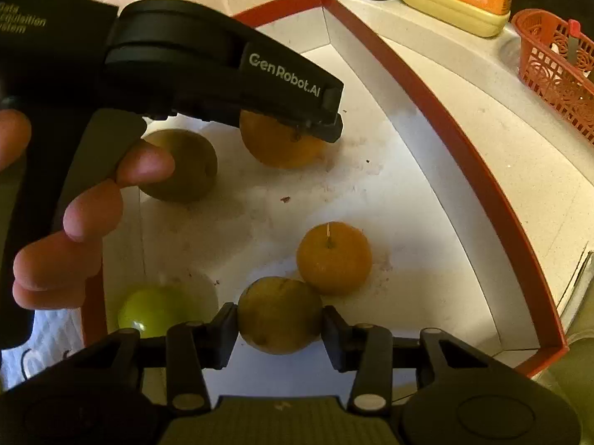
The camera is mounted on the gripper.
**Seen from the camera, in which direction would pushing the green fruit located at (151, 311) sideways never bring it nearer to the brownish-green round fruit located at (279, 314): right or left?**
left

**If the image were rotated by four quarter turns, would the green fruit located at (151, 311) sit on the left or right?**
left

